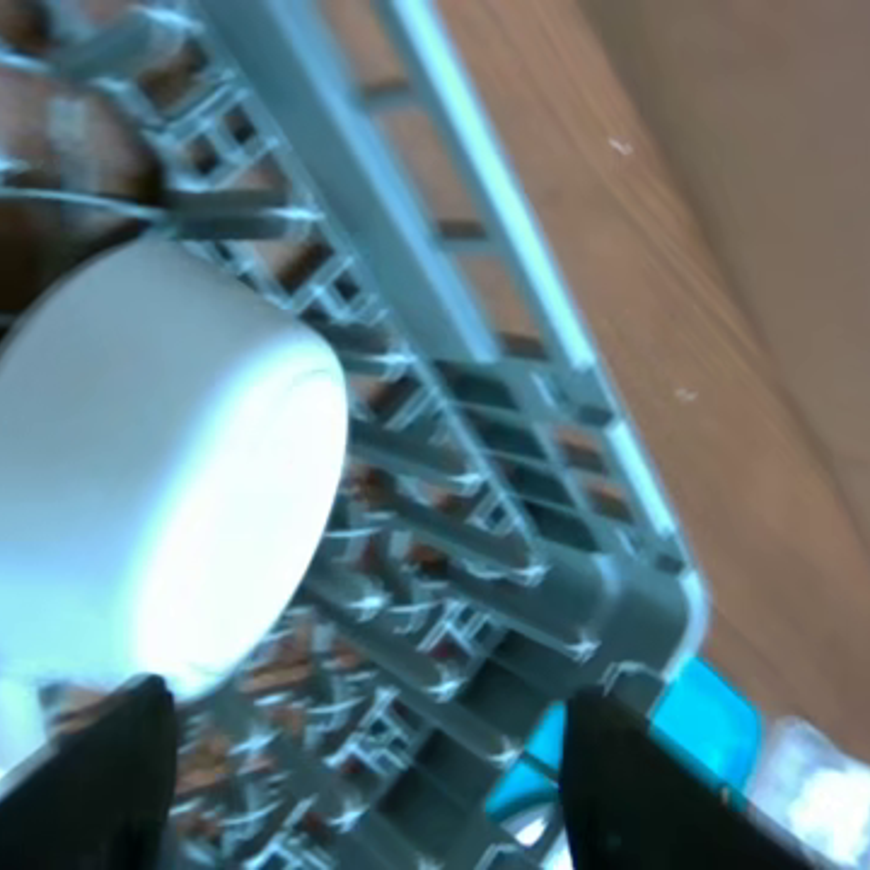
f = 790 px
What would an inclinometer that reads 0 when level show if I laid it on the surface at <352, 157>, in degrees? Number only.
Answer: 76
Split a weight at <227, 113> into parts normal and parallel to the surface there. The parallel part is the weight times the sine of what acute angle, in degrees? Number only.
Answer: 9
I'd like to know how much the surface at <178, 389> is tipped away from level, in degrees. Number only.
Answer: 46
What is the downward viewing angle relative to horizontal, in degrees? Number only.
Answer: 46
